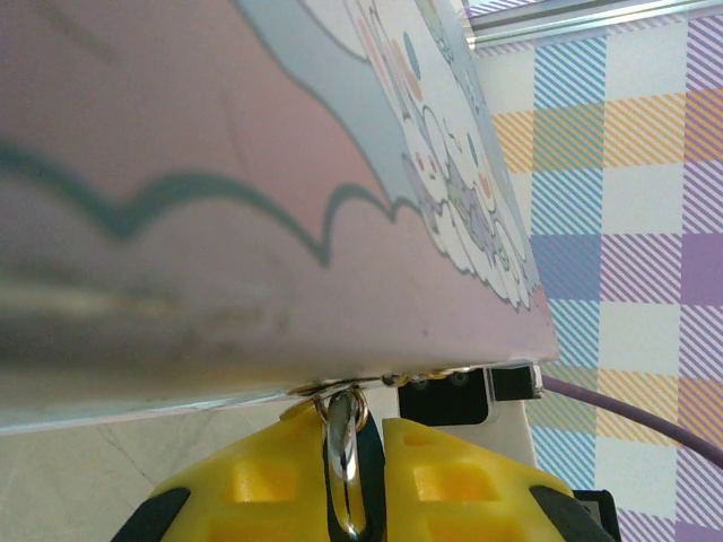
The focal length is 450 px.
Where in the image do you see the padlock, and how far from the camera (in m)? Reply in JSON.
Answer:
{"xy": [343, 452], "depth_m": 0.077}

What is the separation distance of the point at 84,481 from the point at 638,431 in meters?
0.631

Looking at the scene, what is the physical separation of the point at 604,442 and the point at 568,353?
11.9 cm

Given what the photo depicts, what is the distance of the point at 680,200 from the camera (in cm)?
54.7

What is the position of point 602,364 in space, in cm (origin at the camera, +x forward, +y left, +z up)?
(57.5, -32.4, -12.0)

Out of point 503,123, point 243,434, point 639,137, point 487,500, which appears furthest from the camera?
point 503,123

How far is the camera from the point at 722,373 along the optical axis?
52.4cm

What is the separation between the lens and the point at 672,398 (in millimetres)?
543

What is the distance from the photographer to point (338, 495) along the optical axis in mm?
77

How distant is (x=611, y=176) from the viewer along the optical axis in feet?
1.899

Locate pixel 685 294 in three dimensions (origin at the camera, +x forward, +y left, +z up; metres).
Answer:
(0.542, -0.408, -0.027)

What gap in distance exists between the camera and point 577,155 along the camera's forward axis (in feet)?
1.956

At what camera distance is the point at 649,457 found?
55.1 centimetres

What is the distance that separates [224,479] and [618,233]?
629mm

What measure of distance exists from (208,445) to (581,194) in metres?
0.584

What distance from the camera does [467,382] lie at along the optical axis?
0.638 ft

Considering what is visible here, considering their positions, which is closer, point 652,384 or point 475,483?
point 475,483
